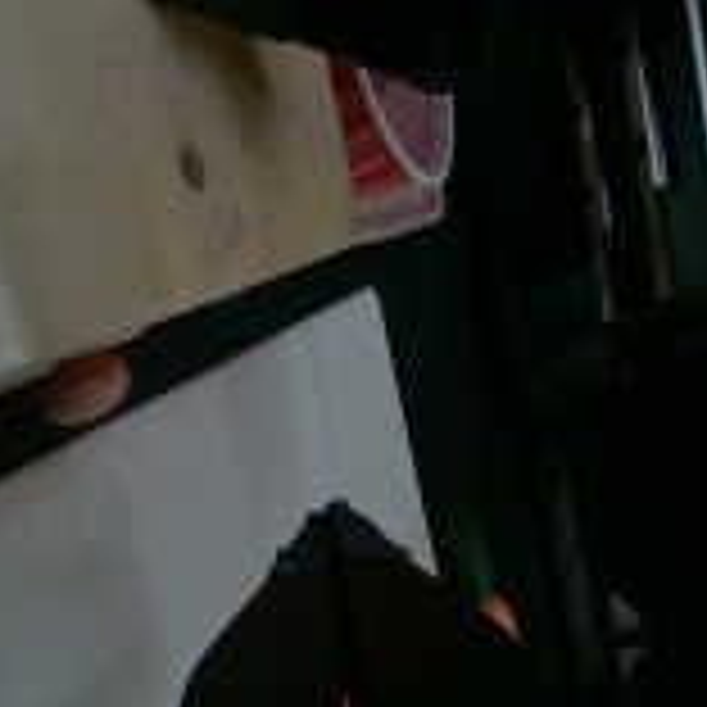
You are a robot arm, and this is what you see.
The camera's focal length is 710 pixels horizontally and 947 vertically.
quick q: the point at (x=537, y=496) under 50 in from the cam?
Yes
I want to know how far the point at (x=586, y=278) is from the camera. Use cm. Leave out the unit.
48.8
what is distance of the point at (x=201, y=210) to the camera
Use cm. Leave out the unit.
16.5
